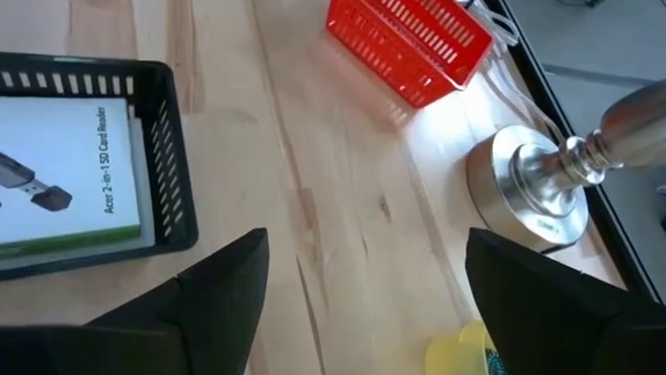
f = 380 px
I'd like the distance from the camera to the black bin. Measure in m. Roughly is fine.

The black bin lies at roughly 0.22 m from the camera.

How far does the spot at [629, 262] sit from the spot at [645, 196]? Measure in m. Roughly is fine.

The vector from the spot at [645, 196] to the spot at [629, 262] has a length of 2.44 m.

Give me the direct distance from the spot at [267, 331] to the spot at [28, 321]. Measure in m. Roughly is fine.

As the crow flies, the spot at [267, 331] to the spot at [28, 321] is 0.12 m.

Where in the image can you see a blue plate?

I don't see any blue plate in this image.

